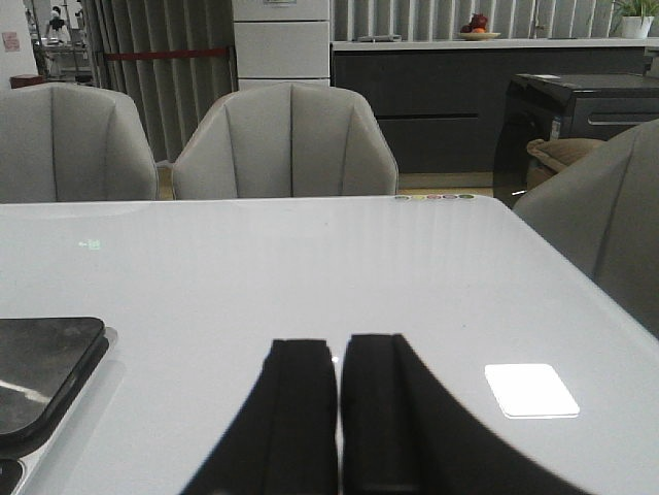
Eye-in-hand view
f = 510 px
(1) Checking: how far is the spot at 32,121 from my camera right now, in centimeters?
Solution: approximately 112.0 cm
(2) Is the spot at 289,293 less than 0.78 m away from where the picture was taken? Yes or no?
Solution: yes
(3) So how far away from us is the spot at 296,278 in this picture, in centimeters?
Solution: approximately 59.7 cm
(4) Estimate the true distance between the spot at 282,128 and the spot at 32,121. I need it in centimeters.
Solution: approximately 54.5 cm
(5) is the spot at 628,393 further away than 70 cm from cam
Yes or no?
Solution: no
